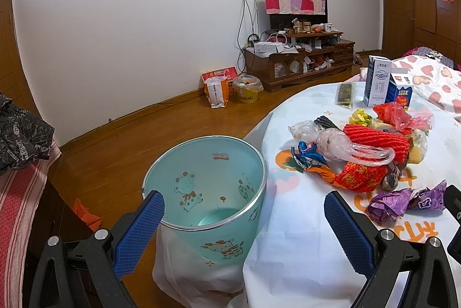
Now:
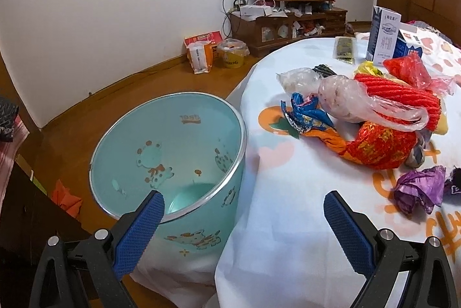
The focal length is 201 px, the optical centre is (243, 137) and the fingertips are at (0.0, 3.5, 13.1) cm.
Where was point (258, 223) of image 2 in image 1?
[275, 228]
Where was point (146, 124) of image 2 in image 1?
[184, 159]
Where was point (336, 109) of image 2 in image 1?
[327, 154]
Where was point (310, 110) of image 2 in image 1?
[311, 153]
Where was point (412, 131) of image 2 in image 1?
[381, 165]
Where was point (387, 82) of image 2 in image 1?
[367, 130]
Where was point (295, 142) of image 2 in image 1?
[300, 175]
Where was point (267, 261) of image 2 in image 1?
[282, 254]
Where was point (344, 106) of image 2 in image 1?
[332, 152]
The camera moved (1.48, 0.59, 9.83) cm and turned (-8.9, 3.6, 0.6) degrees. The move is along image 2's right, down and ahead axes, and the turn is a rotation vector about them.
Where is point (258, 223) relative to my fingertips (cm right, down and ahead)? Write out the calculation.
Match in image 1: (275, 228)
Lens distortion: too large to triangulate
Depth ≈ 16.2 cm
Right of the camera ≈ 1.3 cm
Down from the camera ≈ 7.4 cm
Offset = (right, down, depth) - fingertips = (1.3, 7.4, 16.2) - (0.0, 3.5, 13.1) = (1.3, 3.9, 3.1) cm
Is that point where the fingertips would close? no
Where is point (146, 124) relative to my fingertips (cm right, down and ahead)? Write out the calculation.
Match in image 1: (184, 159)
Lens distortion: too large to triangulate
Depth ≈ 32.3 cm
Right of the camera ≈ -17.0 cm
Down from the camera ≈ -2.4 cm
Offset = (right, down, depth) - fingertips = (-17.0, -2.4, 32.3) - (0.0, 3.5, 13.1) = (-17.0, -5.9, 19.2) cm
Is that point where the fingertips would close? no
